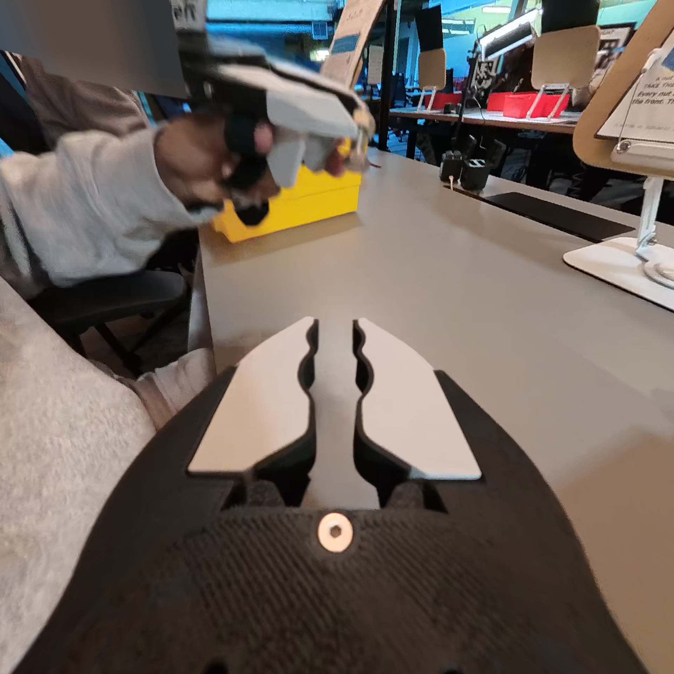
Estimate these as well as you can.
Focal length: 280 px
The spot at pixel x=271, y=415 is how far from the spot at pixel x=613, y=205, in centimeters? A rough figure will do. Answer: 252 centimetres
How far is the spot at pixel x=269, y=381 from me, looking through this camera, in centimeters? A rough figure will do. Answer: 9 centimetres
need distance the spot at pixel x=472, y=84 to the spot at pixel x=26, y=499
I need it in centimeters. A rough figure will do. Answer: 391 centimetres
